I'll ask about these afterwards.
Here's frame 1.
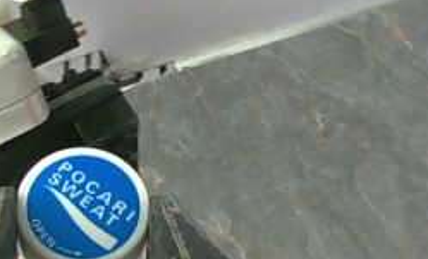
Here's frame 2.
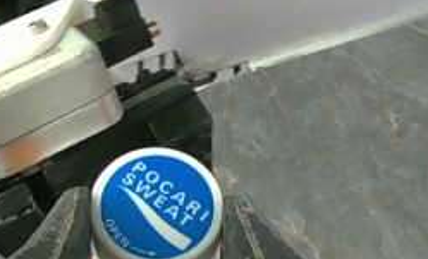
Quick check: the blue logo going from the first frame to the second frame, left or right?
Right.
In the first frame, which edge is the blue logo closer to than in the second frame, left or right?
Left.
